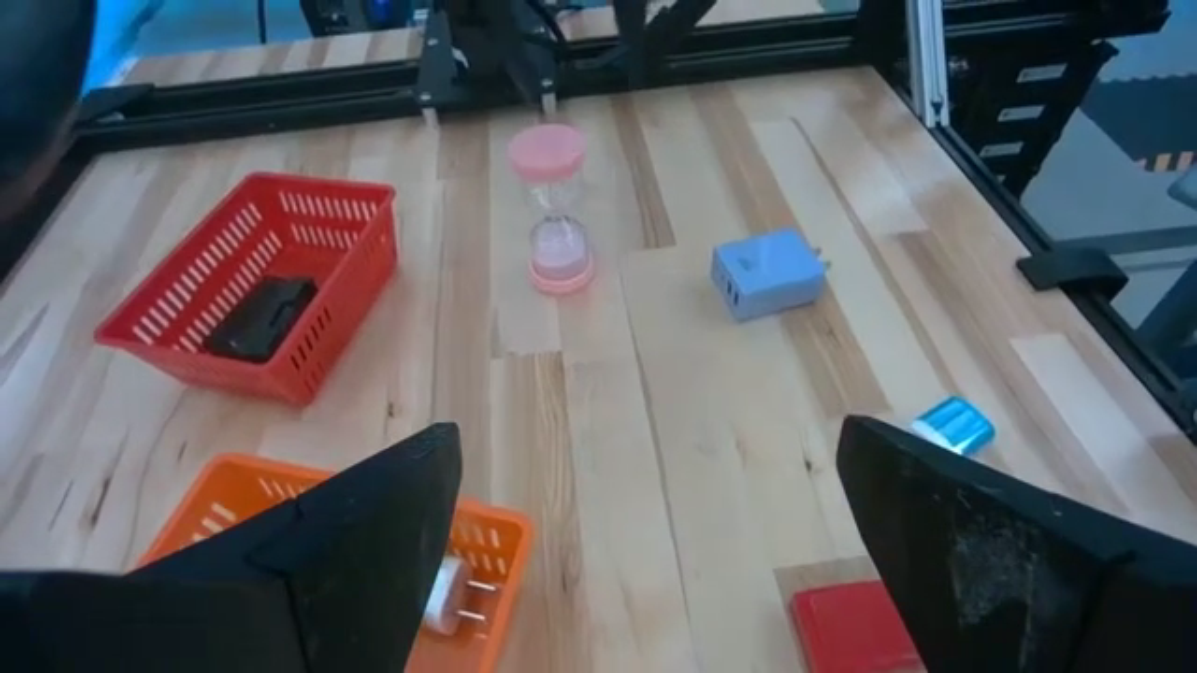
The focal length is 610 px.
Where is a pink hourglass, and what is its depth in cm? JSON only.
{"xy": [547, 150], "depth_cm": 33.9}
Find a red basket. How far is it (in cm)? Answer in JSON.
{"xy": [292, 225], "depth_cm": 43.2}
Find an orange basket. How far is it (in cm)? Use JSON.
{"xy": [244, 485], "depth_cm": 27.7}
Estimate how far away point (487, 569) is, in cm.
27.4
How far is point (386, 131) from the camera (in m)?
0.54
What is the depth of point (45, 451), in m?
0.35
